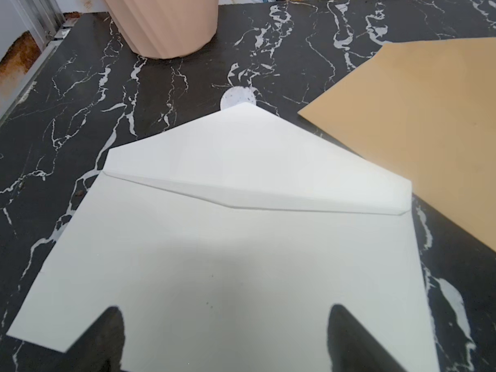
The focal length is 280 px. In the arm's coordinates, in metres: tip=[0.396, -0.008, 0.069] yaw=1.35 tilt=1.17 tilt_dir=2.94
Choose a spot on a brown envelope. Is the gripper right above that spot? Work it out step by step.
Brown envelope: pixel (480, 129)
Where the gripper would land: (234, 348)
Error right in the picture ≈ 0.186 m
Error up in the picture ≈ 0.125 m
Picture right, in the arm's axes = (cos(yaw), sin(yaw)) = (cos(1.35), sin(1.35)) = (0.219, 0.976)
Picture up, in the arm's axes = (-sin(yaw), cos(yaw)) = (-0.976, 0.219)
Move = error right × picture right + error up × picture up = 0.186 × (0.219, 0.976) + 0.125 × (-0.976, 0.219) = (-0.081, 0.209) m
Goal = tip + move = (0.396, -0.008) + (-0.081, 0.209) = (0.315, 0.201) m
Distance to move = √((-0.081)² + 0.209²) = 0.224 m
Lined up (within 0.02 m)? 0.224 ≥ 0.02, so no
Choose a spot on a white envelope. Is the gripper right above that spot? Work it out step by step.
White envelope: pixel (225, 249)
Where the gripper would land: (234, 348)
Error right in the picture ≈ -0.005 m
Error up in the picture ≈ 0.048 m
Picture right, in the arm's axes = (cos(yaw), sin(yaw)) = (cos(1.35), sin(1.35)) = (0.219, 0.976)
Picture up, in the arm's axes = (-sin(yaw), cos(yaw)) = (-0.976, 0.219)
Move = error right × picture right + error up × picture up = -0.005 × (0.219, 0.976) + 0.048 × (-0.976, 0.219) = (-0.048, 0.006) m
Goal = tip + move = (0.396, -0.008) + (-0.048, 0.006) = (0.348, -0.002) m
Distance to move = √((-0.048)² + 0.006²) = 0.048 m
Lined up (within 0.02 m)? 0.048 ≥ 0.02, so no
